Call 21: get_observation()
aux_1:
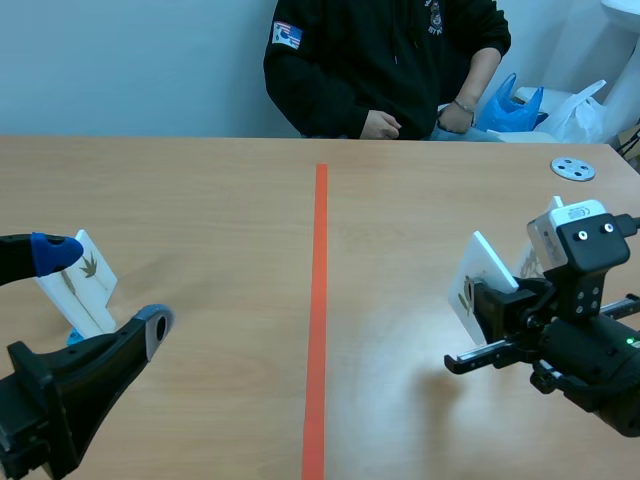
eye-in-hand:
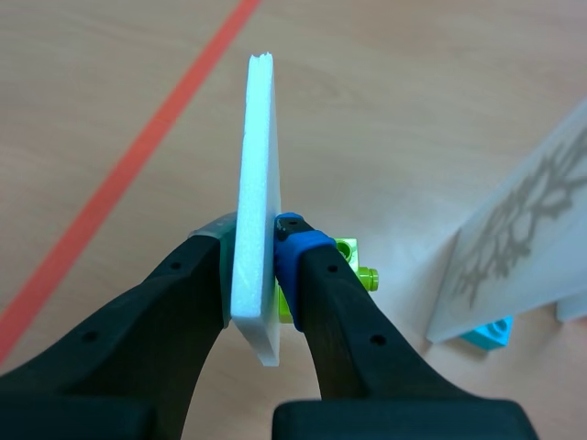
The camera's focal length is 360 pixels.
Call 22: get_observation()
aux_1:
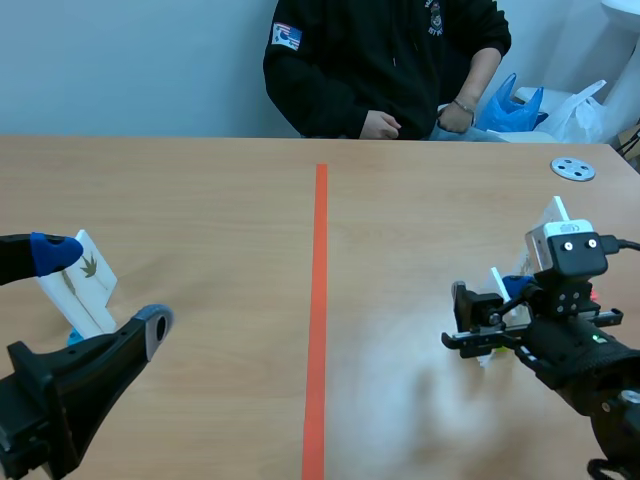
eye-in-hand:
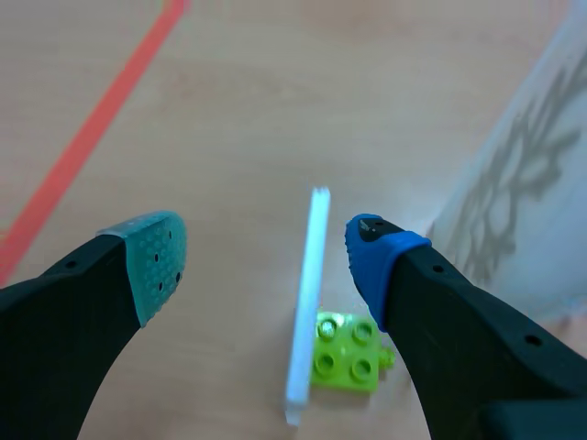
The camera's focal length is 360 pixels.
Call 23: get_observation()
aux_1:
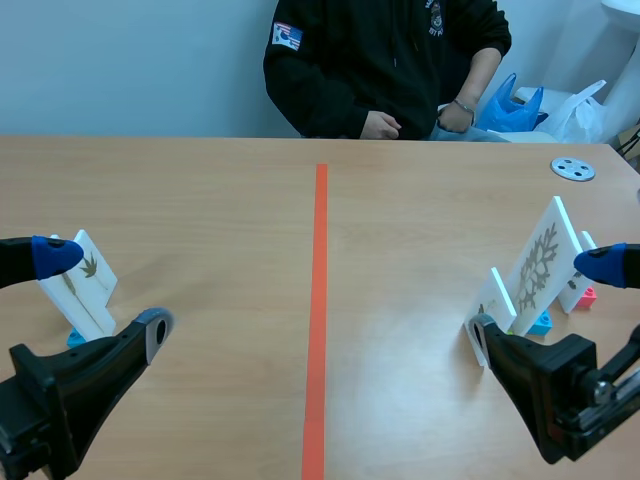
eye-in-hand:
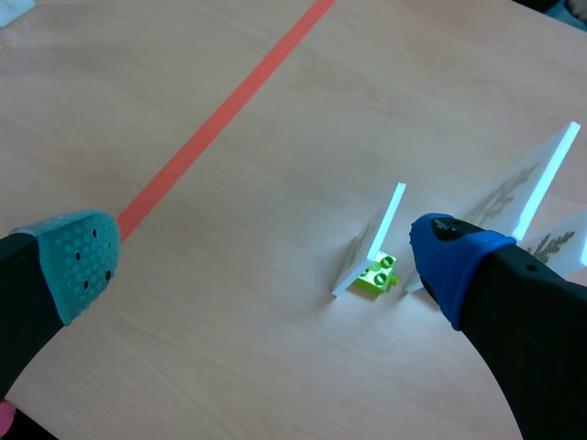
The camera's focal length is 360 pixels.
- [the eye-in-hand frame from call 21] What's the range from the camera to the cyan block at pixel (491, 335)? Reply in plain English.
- Approximately 200 millimetres.
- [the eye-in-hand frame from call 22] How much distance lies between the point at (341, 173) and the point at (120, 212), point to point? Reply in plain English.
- Somewhere around 148 millimetres.
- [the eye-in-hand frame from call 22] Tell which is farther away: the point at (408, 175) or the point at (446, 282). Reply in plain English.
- The point at (408, 175) is the more distant one.
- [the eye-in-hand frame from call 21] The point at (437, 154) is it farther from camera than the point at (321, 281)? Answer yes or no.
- Yes
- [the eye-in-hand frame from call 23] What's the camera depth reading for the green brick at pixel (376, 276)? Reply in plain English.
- Looks like 301 millimetres.
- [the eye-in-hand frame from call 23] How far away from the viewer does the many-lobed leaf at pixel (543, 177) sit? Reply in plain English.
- 154 millimetres from the camera.
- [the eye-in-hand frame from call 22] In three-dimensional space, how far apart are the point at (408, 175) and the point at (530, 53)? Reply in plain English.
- It's about 186 millimetres.
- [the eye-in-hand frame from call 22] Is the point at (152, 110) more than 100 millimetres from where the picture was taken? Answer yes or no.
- Yes
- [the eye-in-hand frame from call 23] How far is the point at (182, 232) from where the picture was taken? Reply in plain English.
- Approximately 319 millimetres.
